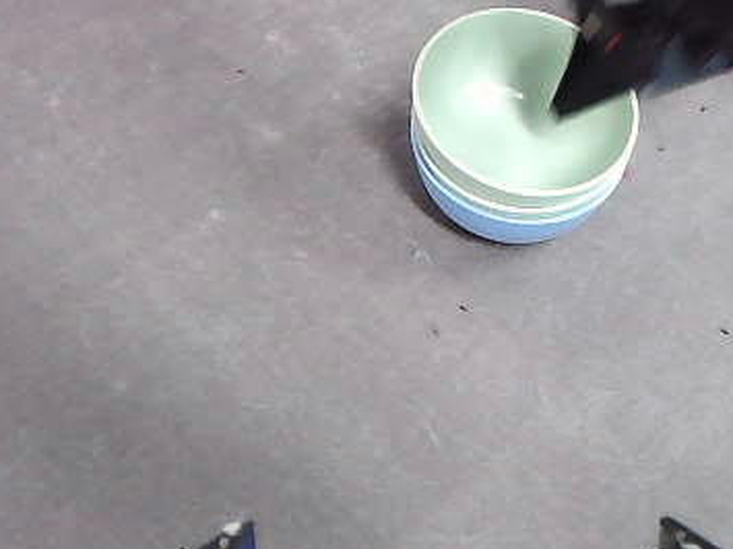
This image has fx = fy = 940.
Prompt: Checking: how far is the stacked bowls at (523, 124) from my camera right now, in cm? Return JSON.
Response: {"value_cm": 61.2}

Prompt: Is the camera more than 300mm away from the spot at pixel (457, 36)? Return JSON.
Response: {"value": true}

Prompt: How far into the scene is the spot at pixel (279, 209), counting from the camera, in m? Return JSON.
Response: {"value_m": 0.621}

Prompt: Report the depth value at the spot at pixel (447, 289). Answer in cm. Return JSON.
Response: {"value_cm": 58.9}

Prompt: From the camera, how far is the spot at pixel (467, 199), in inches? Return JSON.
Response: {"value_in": 21.8}

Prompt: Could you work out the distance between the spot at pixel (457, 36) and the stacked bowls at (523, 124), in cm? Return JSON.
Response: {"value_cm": 7.1}

